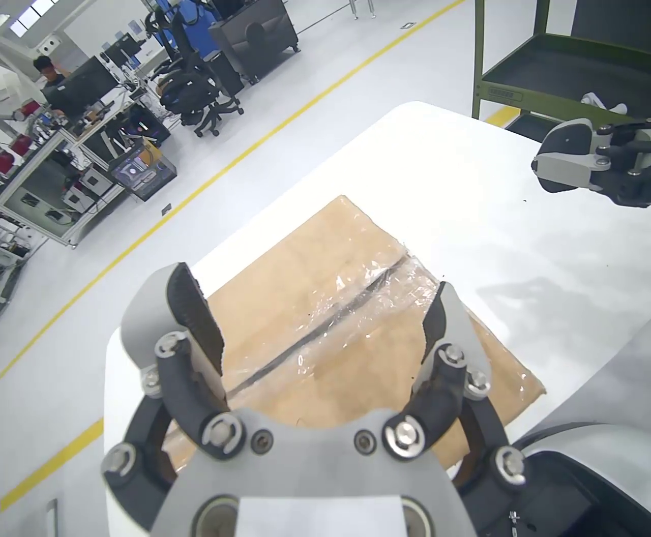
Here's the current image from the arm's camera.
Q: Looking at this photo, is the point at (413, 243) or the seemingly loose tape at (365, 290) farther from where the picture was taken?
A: The point at (413, 243)
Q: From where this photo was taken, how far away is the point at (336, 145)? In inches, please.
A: 67.0 in
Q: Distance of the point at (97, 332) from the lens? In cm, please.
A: 172.1 cm
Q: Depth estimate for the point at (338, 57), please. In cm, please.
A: 248.9 cm
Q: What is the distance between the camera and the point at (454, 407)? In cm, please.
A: 7.2 cm
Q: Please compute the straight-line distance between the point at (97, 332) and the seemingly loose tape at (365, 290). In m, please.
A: 2.294 m
